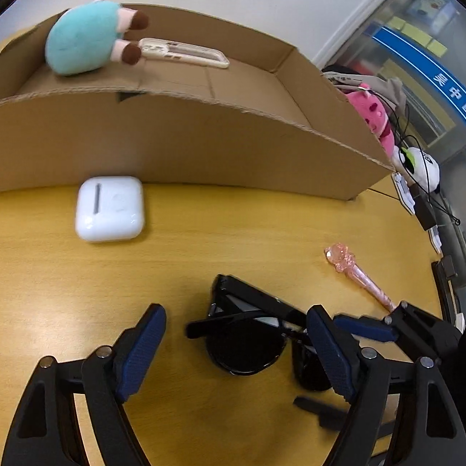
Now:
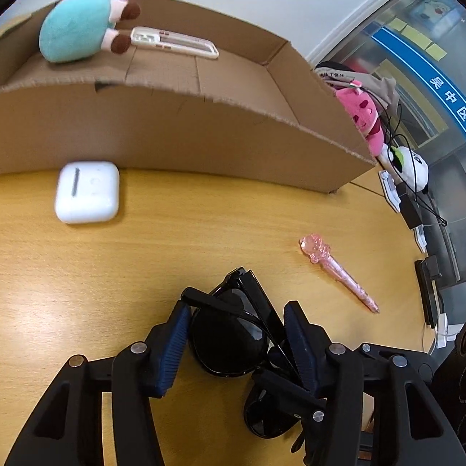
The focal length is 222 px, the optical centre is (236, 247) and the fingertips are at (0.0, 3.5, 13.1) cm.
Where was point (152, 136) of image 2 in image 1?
[176, 148]
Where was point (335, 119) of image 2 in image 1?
[350, 125]
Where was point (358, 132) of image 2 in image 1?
[374, 137]
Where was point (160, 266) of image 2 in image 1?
[192, 284]
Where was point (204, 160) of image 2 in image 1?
[228, 172]
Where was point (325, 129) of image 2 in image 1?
[341, 135]
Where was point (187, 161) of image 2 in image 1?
[212, 173]
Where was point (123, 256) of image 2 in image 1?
[153, 275]
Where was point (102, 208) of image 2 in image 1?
[127, 225]
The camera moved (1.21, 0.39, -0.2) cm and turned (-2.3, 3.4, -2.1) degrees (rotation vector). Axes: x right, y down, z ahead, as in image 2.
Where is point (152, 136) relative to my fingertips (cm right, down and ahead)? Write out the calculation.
Same point in image 1: (176, 148)
Lens distortion: too large to triangulate
Depth by eye ≈ 11.3 cm
Right of the camera ≈ -5.0 cm
Down from the camera ≈ -6.6 cm
Offset = (right, down, depth) − fingertips = (-5.0, -6.6, 11.3) − (0.0, 3.5, 13.1) = (-5.0, -10.1, -1.8) cm
If I closed now, would that point be between the fingertips? no
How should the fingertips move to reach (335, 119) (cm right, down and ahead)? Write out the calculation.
Same point in image 1: (350, 125)
Lens distortion: too large to triangulate
Depth by eye ≈ 24.1 cm
Right of the camera ≈ 13.2 cm
Down from the camera ≈ -17.2 cm
Offset = (right, down, depth) − fingertips = (13.2, -17.2, 24.1) − (0.0, 3.5, 13.1) = (13.2, -20.7, 11.0) cm
If I closed now, would that point be between the fingertips? no
